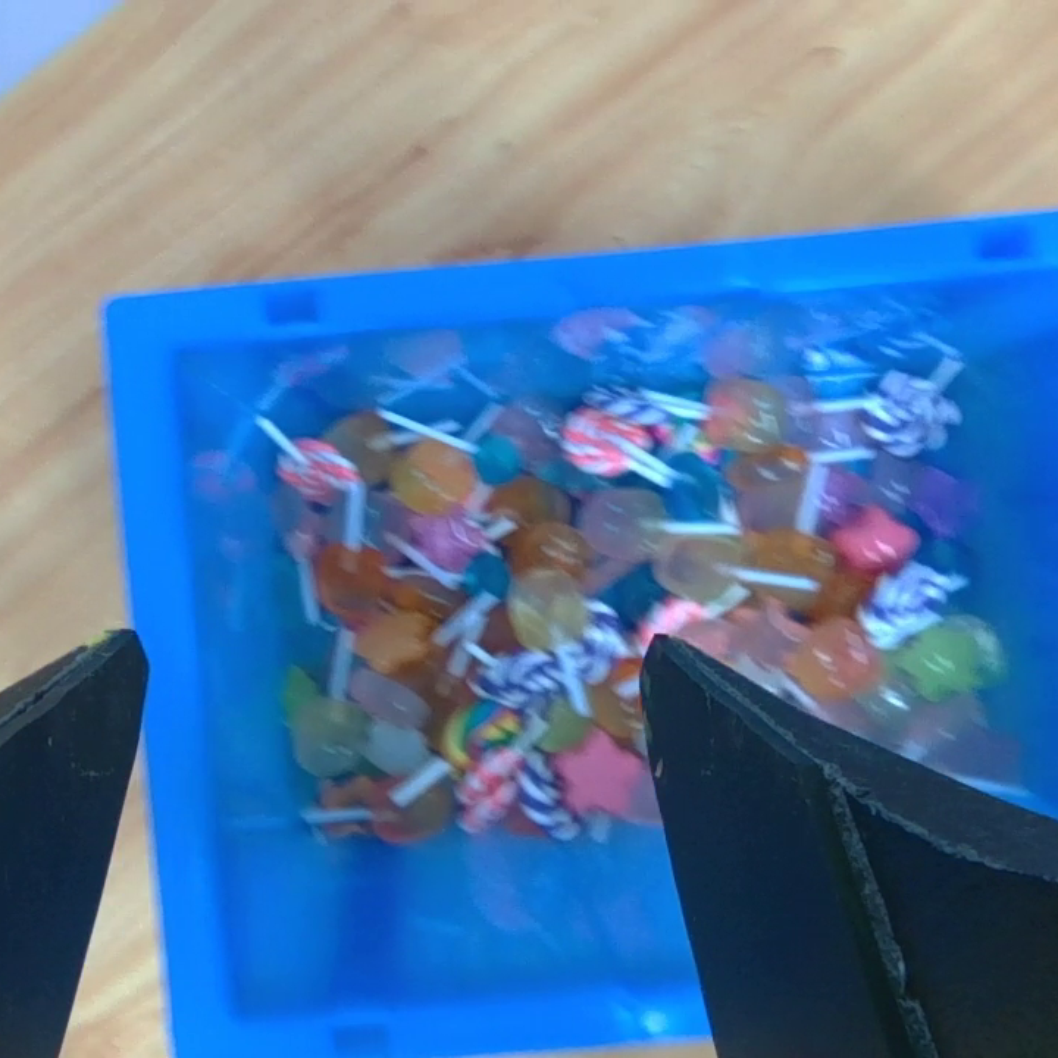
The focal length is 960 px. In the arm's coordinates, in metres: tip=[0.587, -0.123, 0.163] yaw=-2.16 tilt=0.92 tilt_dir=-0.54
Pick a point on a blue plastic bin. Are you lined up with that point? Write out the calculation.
Blue plastic bin: at (459, 945)
Spot straight below the gripper: (421, 625)
Offset right in the image ≈ 0.011 m
Offset up in the image ≈ -0.072 m
Image right, in the arm's axes = (cos(yaw), sin(yaw)) = (cos(-2.16), sin(-2.16)) = (-0.556, -0.831)
Image up, in the arm's axes = (-sin(yaw), cos(yaw)) = (0.831, -0.556)
Move = offset right · image right + offset up · image up = 0.011 · (-0.556, -0.831) + (-0.072) · (0.831, -0.556) = (-0.066, 0.031) m
Goal = tip + move = (0.587, -0.123) + (-0.066, 0.031) = (0.521, -0.092) m
Distance to move = √((-0.066)² + 0.031²) = 0.073 m
Lined up (within 0.02 m)? 0.073 ≥ 0.02, so no
